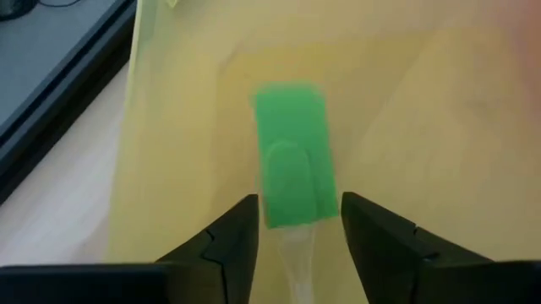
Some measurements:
The point at (489, 70) sits 14.0 cm from the camera.
As for the point at (67, 134) and the point at (261, 198), the farther away is the point at (67, 134).
Measured from the camera, the point at (509, 116) is 13.3 cm away.
Taking depth into account, the point at (135, 21) and the point at (489, 70) are 21.2 cm apart.
The depth at the point at (135, 21) is 18.0 cm.
Of the point at (487, 178) and the point at (30, 140), the more remote from the camera is the point at (30, 140).
As the crow flies, the point at (30, 140) to the point at (261, 198) is 15.3 cm.
